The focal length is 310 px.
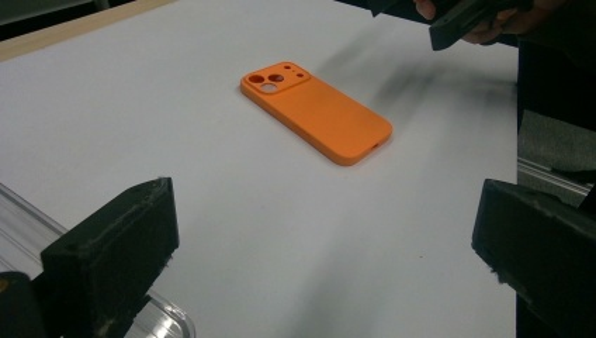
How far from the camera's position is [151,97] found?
0.290 meters

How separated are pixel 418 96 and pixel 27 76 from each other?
0.402 m

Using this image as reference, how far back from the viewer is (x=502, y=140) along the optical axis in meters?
0.300

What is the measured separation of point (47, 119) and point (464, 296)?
344 mm

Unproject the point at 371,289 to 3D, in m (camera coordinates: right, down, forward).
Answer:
(0.045, 0.072, 0.181)

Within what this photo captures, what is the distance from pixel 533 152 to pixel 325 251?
52.65 inches

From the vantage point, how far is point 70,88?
29.0 cm

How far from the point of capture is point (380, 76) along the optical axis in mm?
364

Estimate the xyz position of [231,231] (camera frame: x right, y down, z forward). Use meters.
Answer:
(-0.043, 0.041, 0.199)

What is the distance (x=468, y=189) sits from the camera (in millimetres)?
247

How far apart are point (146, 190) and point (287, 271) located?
0.126 m

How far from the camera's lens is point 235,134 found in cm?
26.6

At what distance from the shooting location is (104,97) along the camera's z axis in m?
0.283

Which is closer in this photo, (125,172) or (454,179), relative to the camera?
(125,172)

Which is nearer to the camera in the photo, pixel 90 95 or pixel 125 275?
pixel 125 275

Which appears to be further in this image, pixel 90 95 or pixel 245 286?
pixel 90 95

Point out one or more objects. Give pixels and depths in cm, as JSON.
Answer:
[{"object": "flat orange silicone phone case", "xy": [316, 111], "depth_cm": 28.1}]

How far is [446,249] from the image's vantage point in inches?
8.07
